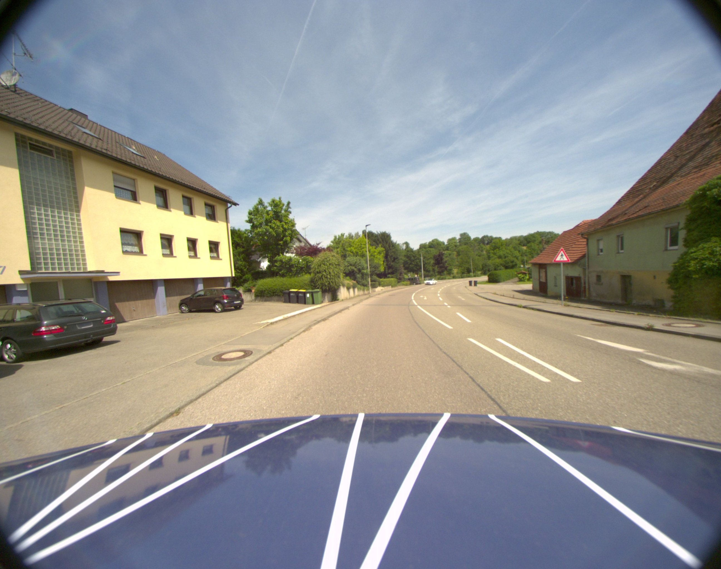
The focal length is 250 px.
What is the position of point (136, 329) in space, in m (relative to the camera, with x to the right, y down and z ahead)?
(-10.02, 1.87, 11.26)

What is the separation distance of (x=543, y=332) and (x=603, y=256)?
14.1 meters

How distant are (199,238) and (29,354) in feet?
40.5

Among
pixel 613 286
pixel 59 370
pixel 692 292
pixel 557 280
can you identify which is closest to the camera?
pixel 59 370

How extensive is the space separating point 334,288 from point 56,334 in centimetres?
1398

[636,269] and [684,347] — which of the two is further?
[636,269]

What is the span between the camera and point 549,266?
27.2 metres

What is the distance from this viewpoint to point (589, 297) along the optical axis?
1907 centimetres

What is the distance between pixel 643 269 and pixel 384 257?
34840mm

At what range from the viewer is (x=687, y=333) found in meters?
7.08

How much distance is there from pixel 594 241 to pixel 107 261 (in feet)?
96.4

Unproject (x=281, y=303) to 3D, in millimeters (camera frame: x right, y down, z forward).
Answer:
(-6054, 1248, 19109)

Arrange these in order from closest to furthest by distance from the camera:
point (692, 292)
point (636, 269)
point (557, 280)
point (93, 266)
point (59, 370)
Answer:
1. point (59, 370)
2. point (692, 292)
3. point (93, 266)
4. point (636, 269)
5. point (557, 280)

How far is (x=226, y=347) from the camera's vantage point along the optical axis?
6.75 metres

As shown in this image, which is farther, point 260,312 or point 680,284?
point 260,312

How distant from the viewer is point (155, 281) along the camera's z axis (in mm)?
14417

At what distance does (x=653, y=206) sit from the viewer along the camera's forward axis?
42.5 ft

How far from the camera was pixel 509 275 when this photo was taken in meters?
69.8

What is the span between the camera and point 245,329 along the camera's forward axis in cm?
911

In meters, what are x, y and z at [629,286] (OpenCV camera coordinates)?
(15.69, -0.02, 14.85)

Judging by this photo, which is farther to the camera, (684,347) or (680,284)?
(680,284)

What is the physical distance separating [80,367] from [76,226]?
30.9 feet

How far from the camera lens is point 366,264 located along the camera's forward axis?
3156 centimetres
